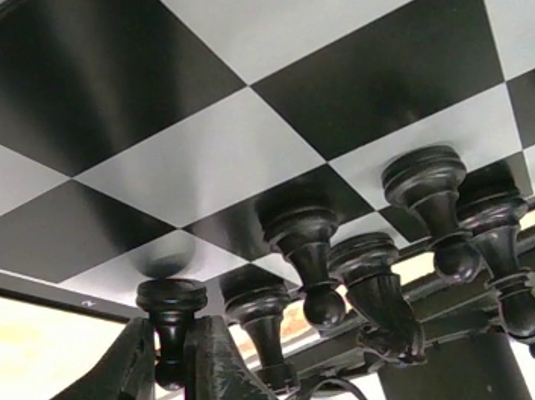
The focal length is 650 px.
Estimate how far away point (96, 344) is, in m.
0.245
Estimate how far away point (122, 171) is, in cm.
10.2
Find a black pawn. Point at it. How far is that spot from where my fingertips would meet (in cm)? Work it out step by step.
Where the fingertips would meet: at (183, 330), depth ≈ 14.8 cm
Black pawn: at (423, 176), depth ≈ 11.9 cm
Forward = object depth − fingertip depth = 11.9 − 14.8 = -2.9 cm
Right of the fingertips ≈ 4.5 cm
Down from the fingertips ≈ -3.3 cm
Straight-line distance = √(forward² + right² + down²) = √((-2.9)² + 4.5² + (-3.3)²) = 6.3 cm
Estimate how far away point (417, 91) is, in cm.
10.1
